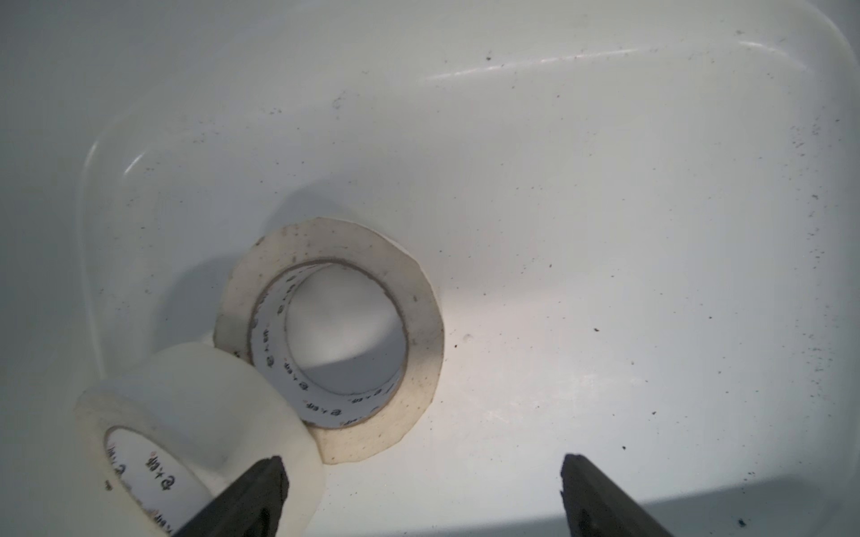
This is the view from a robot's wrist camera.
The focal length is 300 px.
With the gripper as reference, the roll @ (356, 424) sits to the left.
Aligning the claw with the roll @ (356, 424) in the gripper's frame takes 3.5 centimetres left and 4.1 centimetres down.
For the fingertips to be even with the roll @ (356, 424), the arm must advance 4.3 centimetres.
